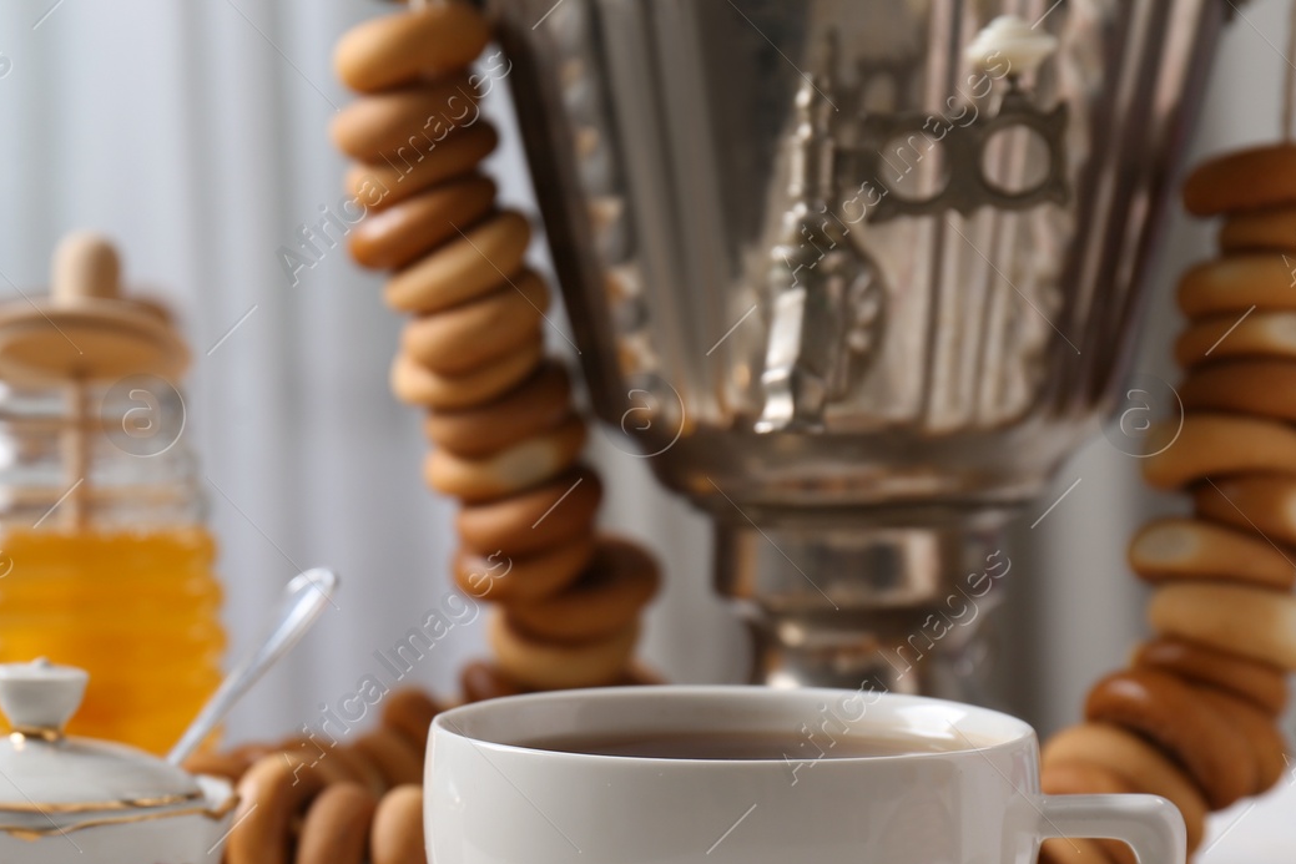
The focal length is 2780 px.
Question: how much deeper in the frame is the wooden honey dipper at pixel (79, 345) than point (856, 272)
Answer: Approx. 0.104 metres.

Question: depth of the metal spoon at pixel (266, 655)
Answer: Approx. 0.602 metres.

Question: please estimate depth for the sugar bowl lid at pixel (36, 767)
Answer: Approx. 0.549 metres.

Question: What's nearer the camera in this picture, point (631, 799) or point (406, 182)?
Answer: Point (631, 799).

Question: From where this photo was taken, how far away is point (870, 158)?
Answer: Approx. 0.597 metres.

